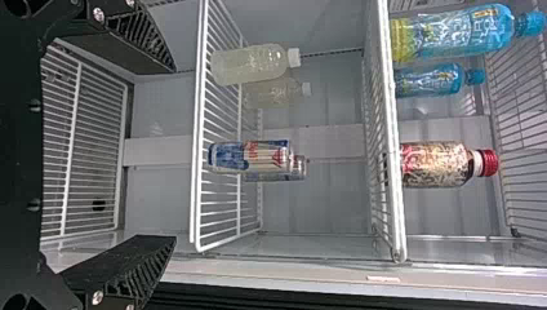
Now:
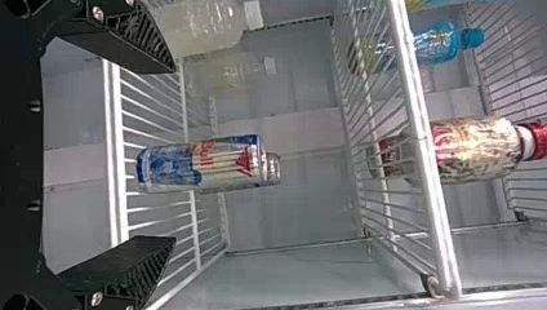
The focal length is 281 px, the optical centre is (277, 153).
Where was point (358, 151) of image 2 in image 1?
[372, 161]
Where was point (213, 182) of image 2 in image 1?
[255, 170]
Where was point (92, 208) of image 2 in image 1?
[162, 186]
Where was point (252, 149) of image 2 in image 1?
[283, 149]
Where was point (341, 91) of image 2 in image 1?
[365, 111]
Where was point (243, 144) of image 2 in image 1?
[277, 145]
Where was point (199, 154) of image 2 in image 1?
[248, 149]
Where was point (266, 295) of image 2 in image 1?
[283, 252]
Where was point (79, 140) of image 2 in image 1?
[157, 133]
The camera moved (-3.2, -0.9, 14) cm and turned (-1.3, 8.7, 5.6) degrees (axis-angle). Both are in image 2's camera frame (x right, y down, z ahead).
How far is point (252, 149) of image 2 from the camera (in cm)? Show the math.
In image 1: (283, 149)
Lens distortion: small
With the camera's turn undone = (283, 149) rotated by (1.3, -8.7, -5.6) degrees = (239, 144)
Parallax in x = 239 - 252 = -13 px
Pixels from centre = 239 - 277 = -38 px
Depth = (focal length * move right - pixels from centre * move ahead) / parallax = (281 * (-3.2) - (-38) * 14) / (-13) = (-899.2 - (-532)) / (-13) = -367.2 / (-13) = 28.2 cm
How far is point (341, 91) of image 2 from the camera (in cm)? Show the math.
In image 1: (365, 111)
Lens distortion: small
With the camera's turn undone = (365, 111) rotated by (1.3, -8.7, -5.6) degrees = (316, 100)
Parallax in x = 316 - 341 = -25 px
Pixels from centre = 316 - 277 = 39 px
Depth = (focal length * move right - pixels from centre * move ahead) / parallax = (281 * (-3.2) - 39 * 14) / (-25) = (-899.2 - 546) / (-25) = -1445.2 / (-25) = 57.8 cm
